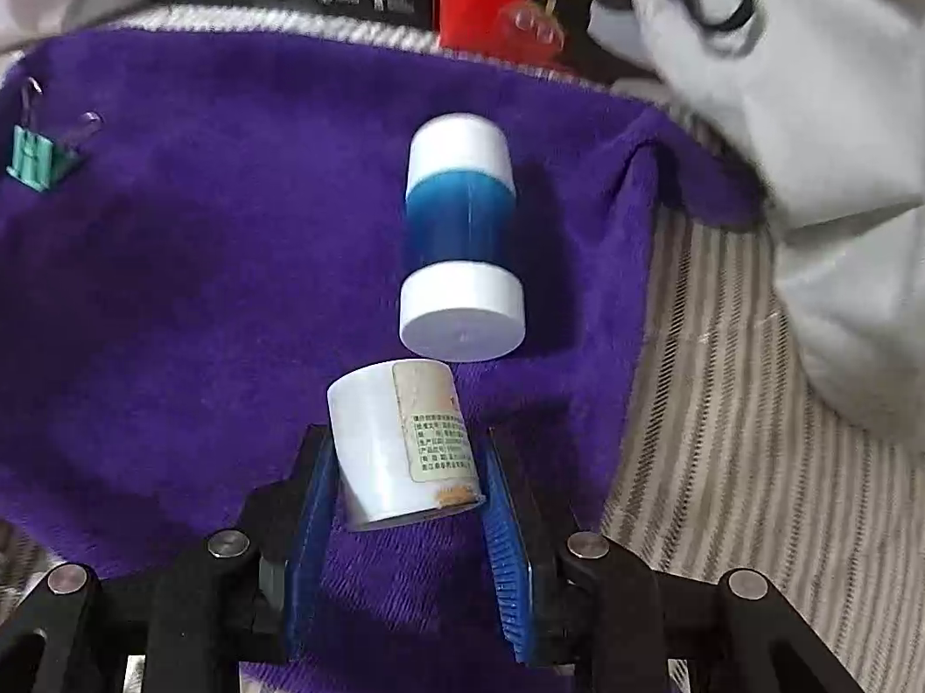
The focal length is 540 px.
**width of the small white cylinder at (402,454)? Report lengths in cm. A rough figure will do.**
About 3 centimetres.

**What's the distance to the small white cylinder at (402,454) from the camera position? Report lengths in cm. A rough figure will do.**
10 centimetres or so.

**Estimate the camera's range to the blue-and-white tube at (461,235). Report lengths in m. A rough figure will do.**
About 0.15 metres.

